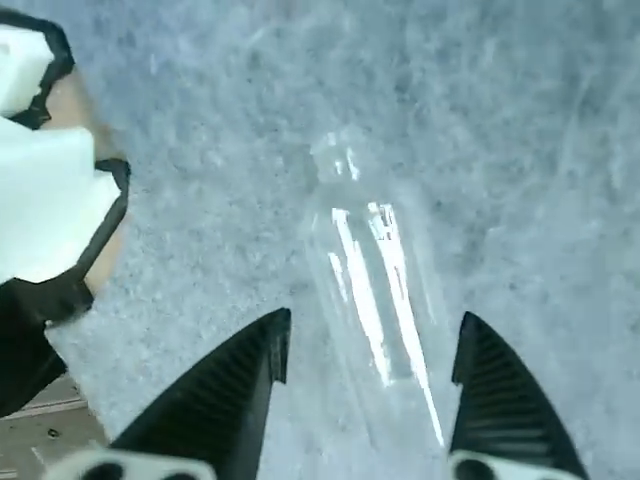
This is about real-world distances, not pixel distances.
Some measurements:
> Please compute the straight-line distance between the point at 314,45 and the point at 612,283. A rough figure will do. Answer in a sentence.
The actual distance between the point at 314,45 and the point at 612,283 is close to 13 cm.
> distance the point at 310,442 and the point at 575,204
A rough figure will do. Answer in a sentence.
A string stretched from the point at 310,442 to the point at 575,204 would measure 16 cm.
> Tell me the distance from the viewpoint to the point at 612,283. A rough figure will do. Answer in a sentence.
By my estimate, the point at 612,283 is 16 cm from the camera.
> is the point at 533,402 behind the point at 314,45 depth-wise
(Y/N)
N
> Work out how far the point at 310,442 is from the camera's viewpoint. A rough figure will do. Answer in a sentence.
The point at 310,442 is at a depth of 22 cm.
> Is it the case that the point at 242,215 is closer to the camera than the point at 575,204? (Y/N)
N
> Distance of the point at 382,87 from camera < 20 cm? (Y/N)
Y
